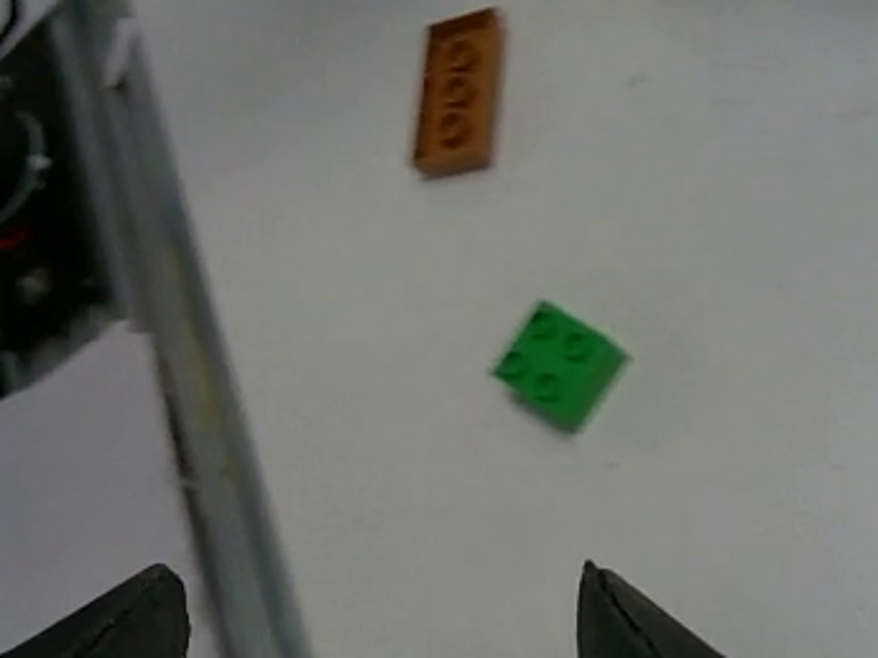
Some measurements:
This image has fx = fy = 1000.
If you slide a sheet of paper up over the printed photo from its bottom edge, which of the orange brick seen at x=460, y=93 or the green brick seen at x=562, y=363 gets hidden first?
The green brick.
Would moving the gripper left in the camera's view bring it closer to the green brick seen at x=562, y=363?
No.
